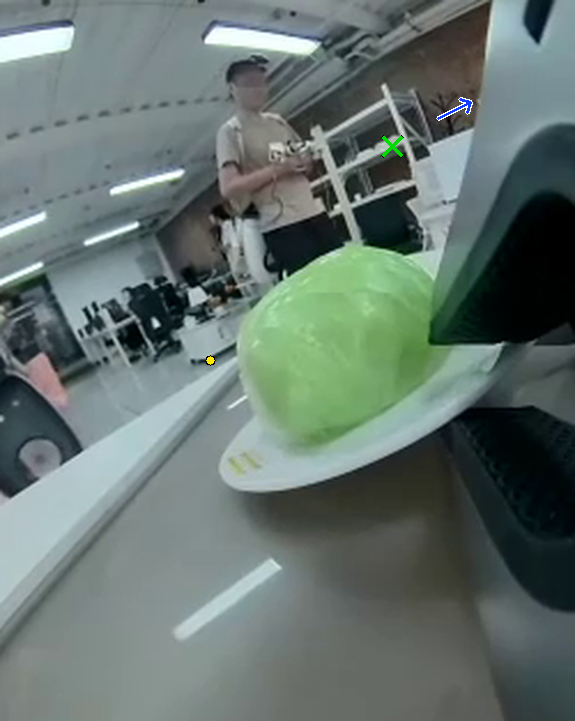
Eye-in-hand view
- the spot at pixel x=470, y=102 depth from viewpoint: 2.89 m.
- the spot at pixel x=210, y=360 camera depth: 3.78 m.
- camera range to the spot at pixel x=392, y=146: 3.25 m.
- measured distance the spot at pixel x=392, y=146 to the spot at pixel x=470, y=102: 0.95 m.
